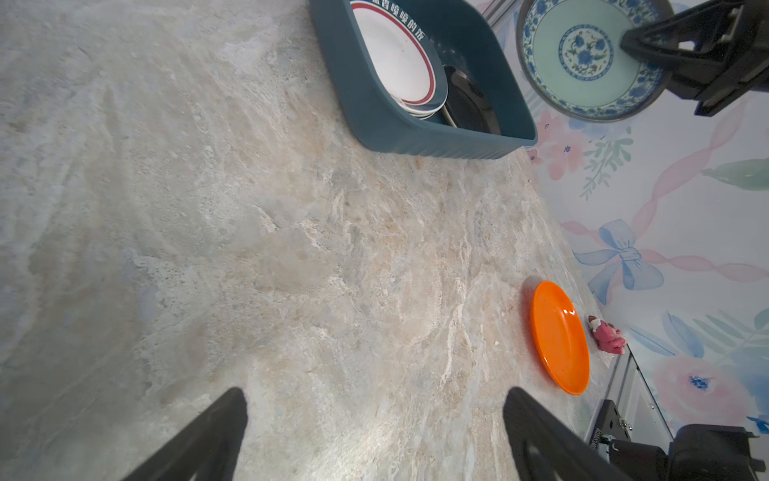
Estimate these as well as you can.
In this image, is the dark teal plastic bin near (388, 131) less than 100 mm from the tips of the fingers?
no
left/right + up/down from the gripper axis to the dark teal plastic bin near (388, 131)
right by 9 mm, up by 62 mm
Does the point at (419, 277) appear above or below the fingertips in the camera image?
above
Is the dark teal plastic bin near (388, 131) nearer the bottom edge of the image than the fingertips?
no
